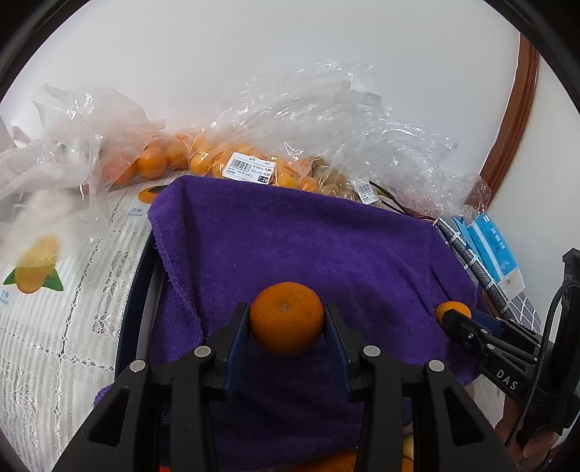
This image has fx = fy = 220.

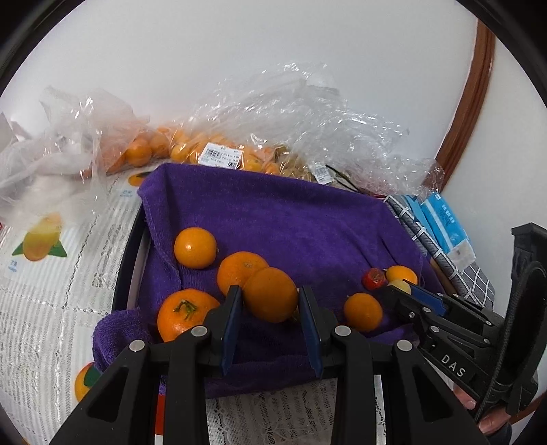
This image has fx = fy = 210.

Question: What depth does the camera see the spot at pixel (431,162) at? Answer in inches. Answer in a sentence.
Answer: The spot at pixel (431,162) is at a depth of 19.3 inches.

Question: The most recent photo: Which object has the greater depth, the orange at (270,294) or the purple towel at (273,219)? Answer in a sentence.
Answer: As for the orange at (270,294) and the purple towel at (273,219), the farther away is the purple towel.

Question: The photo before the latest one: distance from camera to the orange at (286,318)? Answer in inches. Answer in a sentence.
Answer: From the lens, the orange at (286,318) is about 4.1 inches away.

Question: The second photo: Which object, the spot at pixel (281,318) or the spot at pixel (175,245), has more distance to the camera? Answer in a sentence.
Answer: Comparing how far the spot at pixel (281,318) and the spot at pixel (175,245) are from the camera, the farther is the spot at pixel (175,245).

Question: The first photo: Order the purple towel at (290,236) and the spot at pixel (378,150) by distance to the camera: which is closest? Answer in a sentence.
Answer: Of the purple towel at (290,236) and the spot at pixel (378,150), nearest the camera position is the purple towel at (290,236).

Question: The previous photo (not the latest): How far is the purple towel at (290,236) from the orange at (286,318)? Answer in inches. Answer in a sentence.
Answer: A straight line from the purple towel at (290,236) to the orange at (286,318) would be 4.6 inches long.

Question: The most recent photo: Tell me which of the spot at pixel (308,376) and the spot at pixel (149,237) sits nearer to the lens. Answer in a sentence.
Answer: Between the spot at pixel (308,376) and the spot at pixel (149,237), the one closer to the camera is the spot at pixel (308,376).

